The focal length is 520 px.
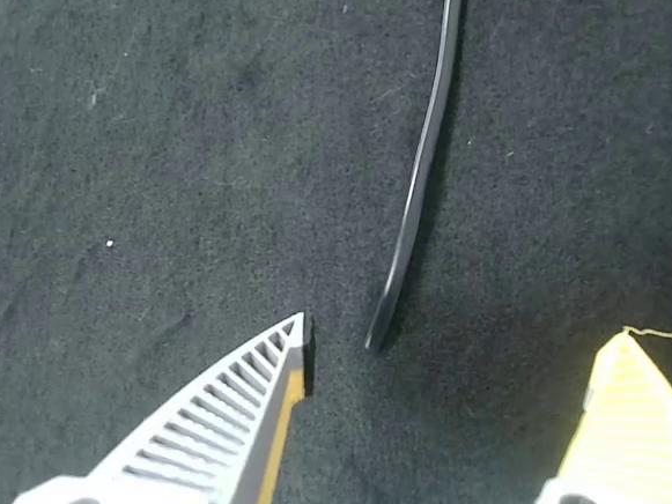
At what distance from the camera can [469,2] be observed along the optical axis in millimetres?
141

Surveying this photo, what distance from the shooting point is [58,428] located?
0.555ft

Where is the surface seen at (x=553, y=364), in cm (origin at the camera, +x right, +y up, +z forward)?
(5.2, -2.7, 12.6)

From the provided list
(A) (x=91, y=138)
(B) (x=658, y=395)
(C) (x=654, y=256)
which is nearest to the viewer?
(B) (x=658, y=395)

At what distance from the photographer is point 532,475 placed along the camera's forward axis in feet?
0.41

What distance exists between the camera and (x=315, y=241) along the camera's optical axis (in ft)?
0.49

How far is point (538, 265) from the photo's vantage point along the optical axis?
129 millimetres

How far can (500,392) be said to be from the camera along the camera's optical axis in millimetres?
129

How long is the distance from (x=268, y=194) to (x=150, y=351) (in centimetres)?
6.0

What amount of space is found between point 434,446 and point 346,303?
0.139ft

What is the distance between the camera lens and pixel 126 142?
0.566 ft

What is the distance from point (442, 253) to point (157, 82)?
0.11 meters

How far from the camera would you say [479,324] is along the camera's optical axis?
0.434 feet

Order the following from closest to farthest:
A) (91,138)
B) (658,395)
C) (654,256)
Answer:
1. (658,395)
2. (654,256)
3. (91,138)

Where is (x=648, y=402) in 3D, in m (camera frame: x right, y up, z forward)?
(0.055, -0.027, 0.094)

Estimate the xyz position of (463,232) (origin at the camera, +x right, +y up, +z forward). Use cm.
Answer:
(3.3, 0.5, 13.6)

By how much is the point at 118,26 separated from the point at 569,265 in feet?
0.53

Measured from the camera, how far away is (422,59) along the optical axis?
14.4cm

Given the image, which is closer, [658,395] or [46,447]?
[658,395]

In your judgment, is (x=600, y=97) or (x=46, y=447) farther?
(x=46, y=447)

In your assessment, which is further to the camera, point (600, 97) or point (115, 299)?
point (115, 299)

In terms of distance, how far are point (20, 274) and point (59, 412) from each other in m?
0.05

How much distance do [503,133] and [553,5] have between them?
0.114 feet
